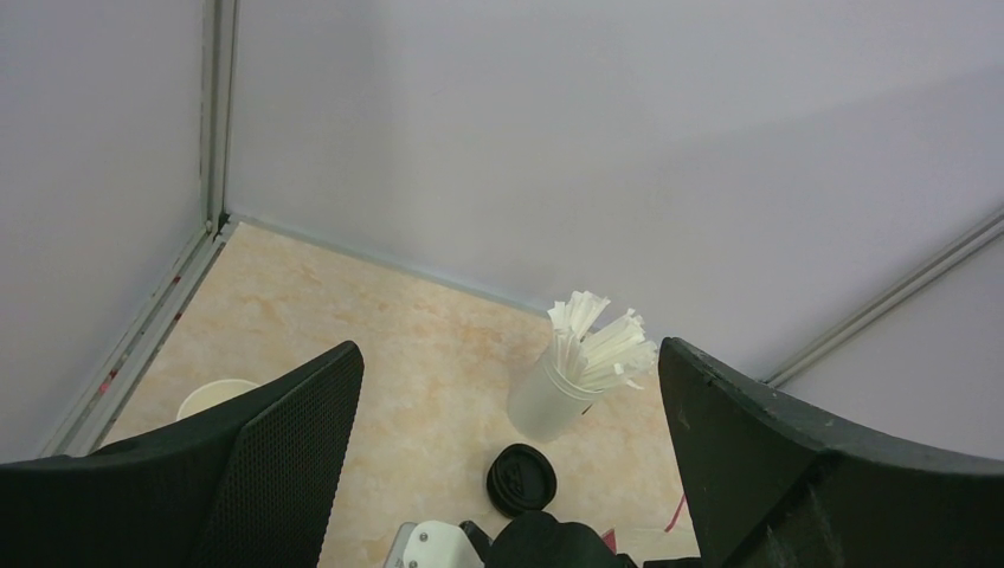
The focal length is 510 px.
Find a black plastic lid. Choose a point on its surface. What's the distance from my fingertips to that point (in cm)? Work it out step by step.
Where the fingertips would meet: pixel (510, 350), depth ≈ 14.9 cm
Black plastic lid: pixel (521, 473), depth ≈ 70.6 cm
Forward = object depth − fingertip depth = 70.6 − 14.9 = 55.7 cm
Right of the fingertips ≈ 1.5 cm
Down from the fingertips ≈ 24.3 cm
Distance = √(forward² + right² + down²) = √(55.7² + 1.5² + 24.3²) = 60.8 cm
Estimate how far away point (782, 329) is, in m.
1.066
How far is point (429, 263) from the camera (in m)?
0.944
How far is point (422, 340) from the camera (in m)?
0.842
